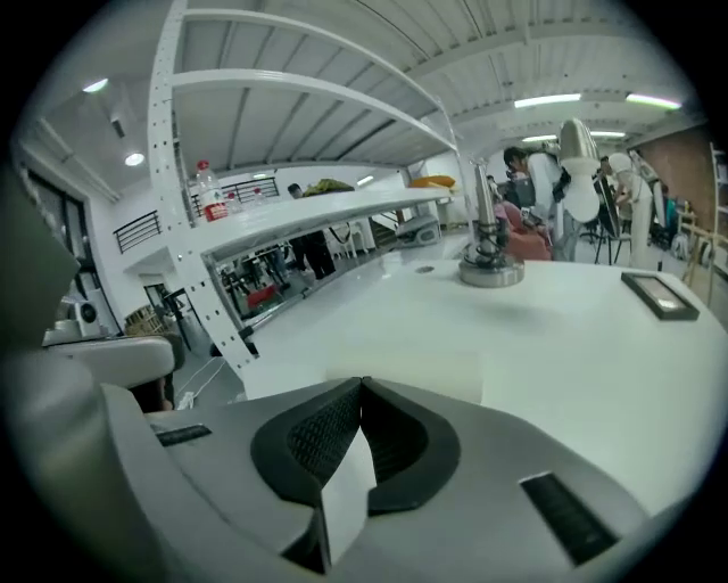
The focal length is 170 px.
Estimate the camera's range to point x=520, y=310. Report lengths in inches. Looks like 8.0 inches.
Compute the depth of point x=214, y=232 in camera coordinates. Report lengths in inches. Roughly 9.4 inches from the viewpoint.
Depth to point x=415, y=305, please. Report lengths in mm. 311 millimeters, roughly.
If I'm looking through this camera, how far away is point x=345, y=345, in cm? 26.2 centimeters, roughly.
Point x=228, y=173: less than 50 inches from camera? Yes
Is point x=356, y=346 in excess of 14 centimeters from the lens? Yes
